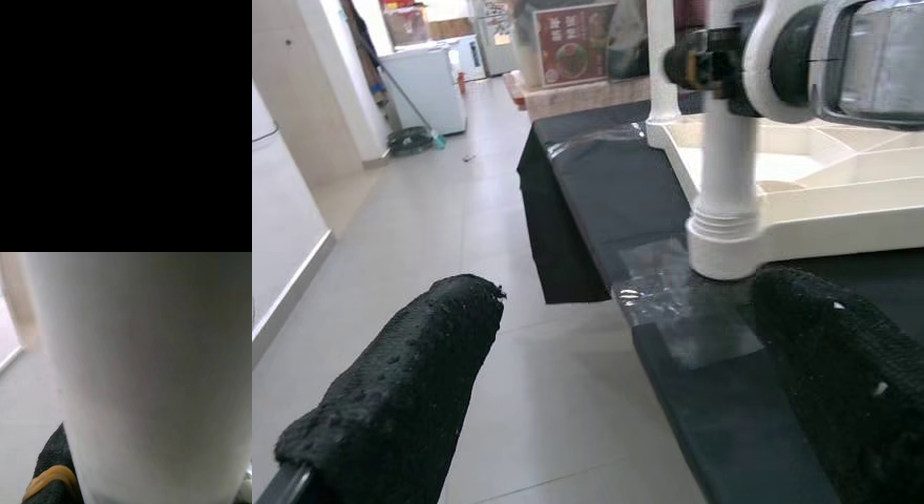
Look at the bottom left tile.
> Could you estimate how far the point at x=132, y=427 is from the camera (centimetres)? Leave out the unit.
6
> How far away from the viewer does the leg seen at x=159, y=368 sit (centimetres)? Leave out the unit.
5
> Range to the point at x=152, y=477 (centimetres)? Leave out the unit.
6
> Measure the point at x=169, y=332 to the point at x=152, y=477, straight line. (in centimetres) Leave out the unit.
4
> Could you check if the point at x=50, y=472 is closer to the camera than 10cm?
Yes.
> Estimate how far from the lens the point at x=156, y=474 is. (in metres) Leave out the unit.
0.06
